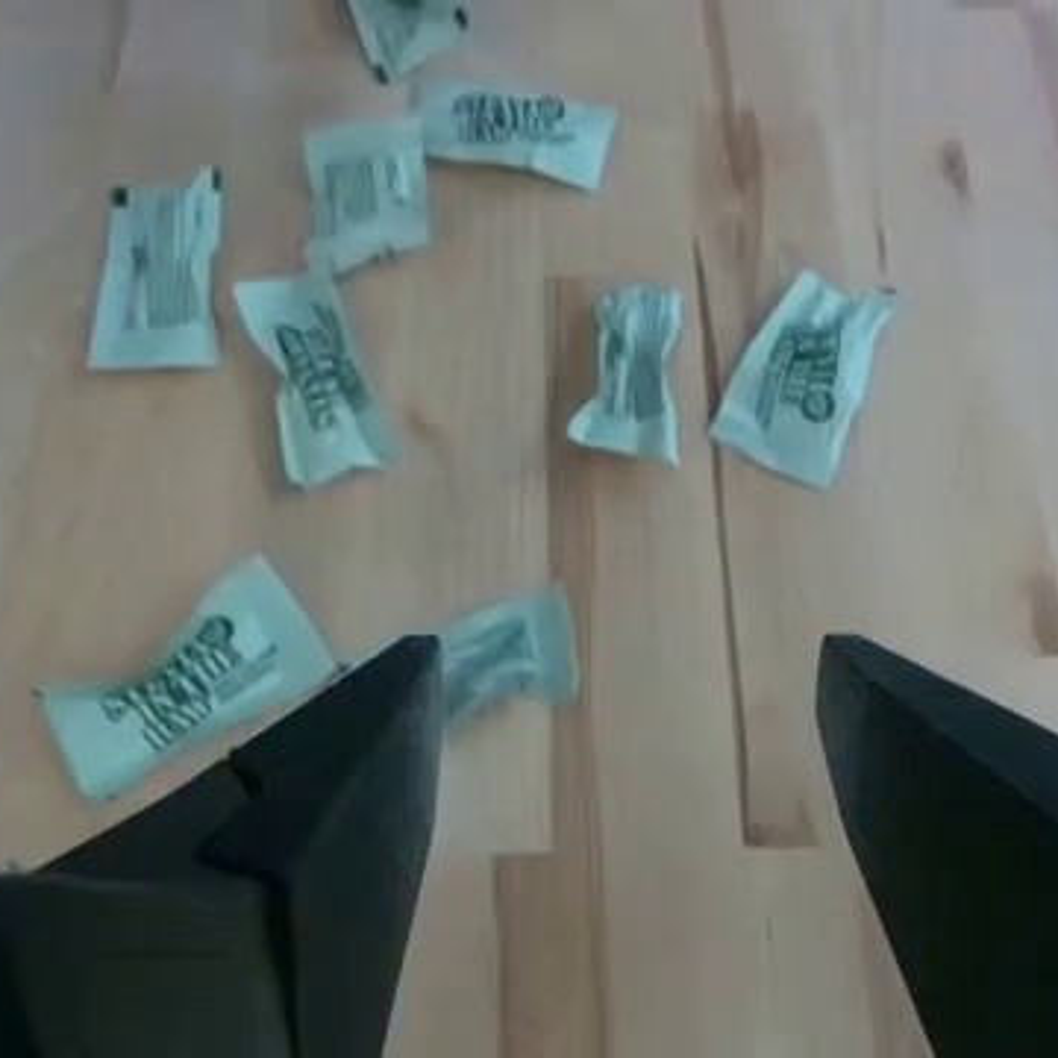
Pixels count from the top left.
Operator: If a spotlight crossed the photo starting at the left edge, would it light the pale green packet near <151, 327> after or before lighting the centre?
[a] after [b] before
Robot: [b] before
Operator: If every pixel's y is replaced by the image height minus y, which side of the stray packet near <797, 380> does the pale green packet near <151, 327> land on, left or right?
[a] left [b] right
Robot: [a] left
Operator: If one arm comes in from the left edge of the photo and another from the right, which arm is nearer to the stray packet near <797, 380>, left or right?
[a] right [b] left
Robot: [a] right
